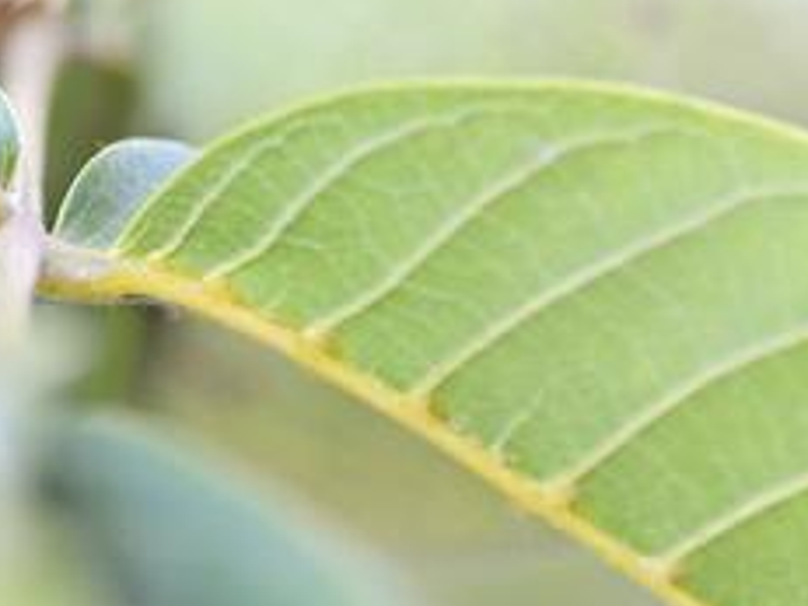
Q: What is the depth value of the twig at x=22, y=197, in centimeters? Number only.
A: 23.2
